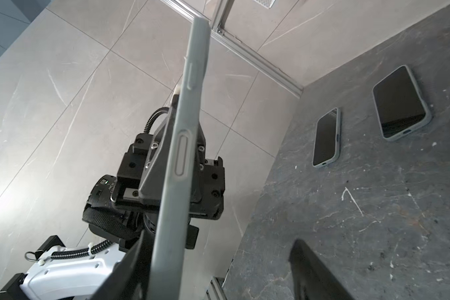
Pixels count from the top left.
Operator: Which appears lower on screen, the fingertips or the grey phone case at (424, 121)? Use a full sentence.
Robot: In the 2D image, the fingertips appear lower than the grey phone case at (424, 121).
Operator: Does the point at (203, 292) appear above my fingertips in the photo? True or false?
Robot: False.
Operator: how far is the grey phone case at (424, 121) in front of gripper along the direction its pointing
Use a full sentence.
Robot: Along the tool axis, the grey phone case at (424, 121) sits beyond the tool tip by 243 mm.
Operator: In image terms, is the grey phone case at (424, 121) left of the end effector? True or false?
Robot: False.
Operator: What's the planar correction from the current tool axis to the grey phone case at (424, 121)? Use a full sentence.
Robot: The alignment correction needed for the grey phone case at (424, 121) in the gripper frame is 319 mm to the right and 68 mm down.
